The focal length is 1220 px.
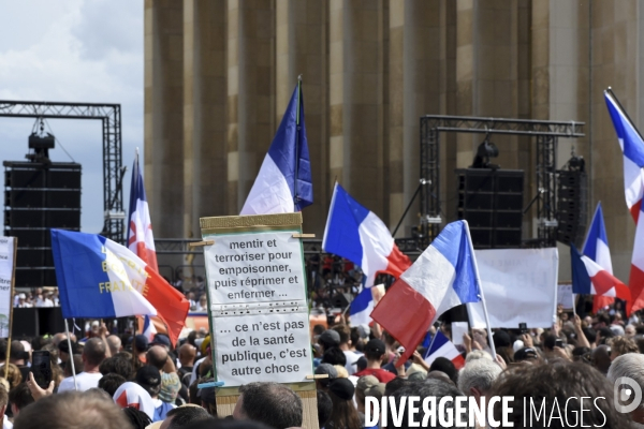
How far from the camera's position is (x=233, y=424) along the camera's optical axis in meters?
2.46

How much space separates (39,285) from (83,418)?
65.0 ft

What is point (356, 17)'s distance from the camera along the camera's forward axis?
42.8 metres

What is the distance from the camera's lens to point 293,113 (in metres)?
11.7

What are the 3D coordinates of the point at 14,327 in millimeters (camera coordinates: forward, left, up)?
(20219, 5087, -1873)

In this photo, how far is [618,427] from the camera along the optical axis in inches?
125

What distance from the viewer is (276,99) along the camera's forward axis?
49281 mm

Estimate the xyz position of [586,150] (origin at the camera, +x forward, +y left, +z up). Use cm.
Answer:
(3428, -742, 179)

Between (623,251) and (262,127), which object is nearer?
(623,251)

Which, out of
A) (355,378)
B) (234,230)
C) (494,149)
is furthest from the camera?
(494,149)

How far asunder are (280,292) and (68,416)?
4.54m

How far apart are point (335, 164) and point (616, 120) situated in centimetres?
2860

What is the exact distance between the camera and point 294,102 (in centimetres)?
1180

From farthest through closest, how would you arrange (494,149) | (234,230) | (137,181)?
(494,149) → (137,181) → (234,230)

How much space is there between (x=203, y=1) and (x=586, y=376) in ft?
166

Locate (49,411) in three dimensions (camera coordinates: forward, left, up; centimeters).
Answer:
(293, 65, -47)

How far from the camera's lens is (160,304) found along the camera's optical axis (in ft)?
39.3

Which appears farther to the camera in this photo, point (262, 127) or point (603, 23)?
point (262, 127)

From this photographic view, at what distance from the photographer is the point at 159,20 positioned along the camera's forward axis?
5512 centimetres

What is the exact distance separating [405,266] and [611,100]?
4.19 meters

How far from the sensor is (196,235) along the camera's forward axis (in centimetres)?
4984

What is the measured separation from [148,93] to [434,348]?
4421 cm

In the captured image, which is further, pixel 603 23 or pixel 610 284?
pixel 603 23
